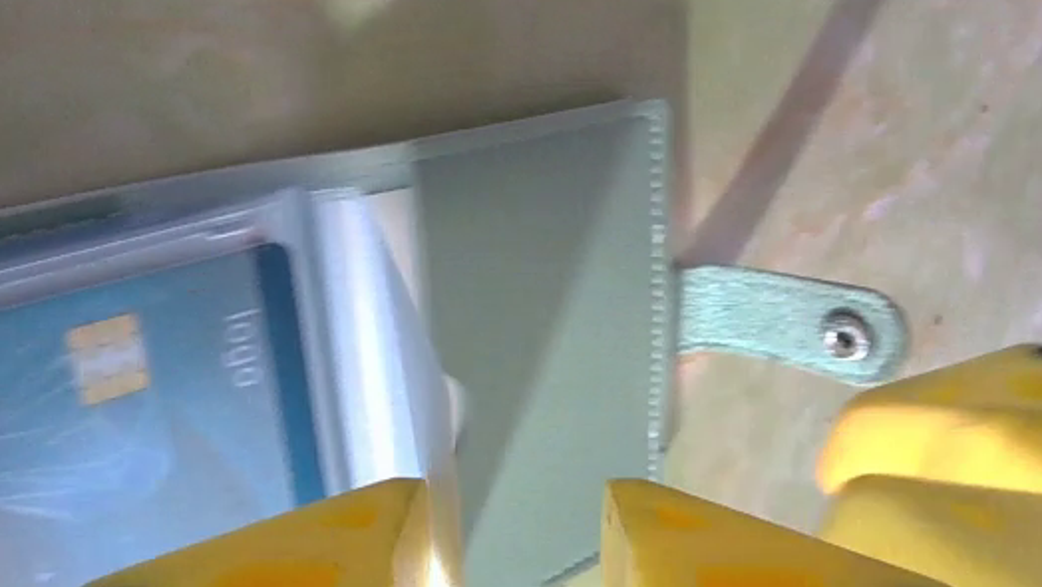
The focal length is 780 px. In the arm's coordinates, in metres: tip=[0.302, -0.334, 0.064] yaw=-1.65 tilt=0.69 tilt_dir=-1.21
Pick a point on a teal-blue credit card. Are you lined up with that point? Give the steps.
Teal-blue credit card: at (68, 414)
Spot straight below the gripper: (364, 358)
Error right in the image ≈ -0.043 m
Error up in the image ≈ 0.004 m
Image right, in the arm's axes = (cos(yaw), sin(yaw)) = (cos(-1.65), sin(-1.65)) = (-0.079, -0.997)
Image up, in the arm's axes = (-sin(yaw), cos(yaw)) = (0.997, -0.079)
Move = error right × image right + error up × image up = -0.043 × (-0.079, -0.997) + 0.004 × (0.997, -0.079) = (0.007, 0.043) m
New position = tip + move = (0.302, -0.334) + (0.007, 0.043) = (0.309, -0.291) m
Length of the move = √(0.007² + 0.043²) = 0.044 m
Lined up (within 0.02 m)? 0.044 ≥ 0.02, so no
